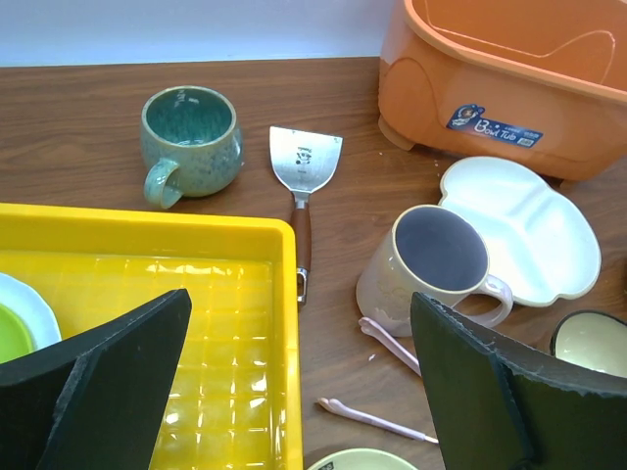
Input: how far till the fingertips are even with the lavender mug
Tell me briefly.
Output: Approximately 15.6 cm.
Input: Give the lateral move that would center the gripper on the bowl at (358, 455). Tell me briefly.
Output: For the bowl at (358, 455): 3.9 cm right.
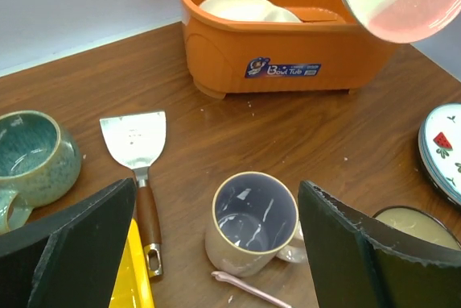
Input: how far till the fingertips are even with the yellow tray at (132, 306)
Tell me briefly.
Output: Approximately 0.9 cm.
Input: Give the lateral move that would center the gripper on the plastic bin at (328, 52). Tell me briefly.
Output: For the plastic bin: 15.2 cm right.
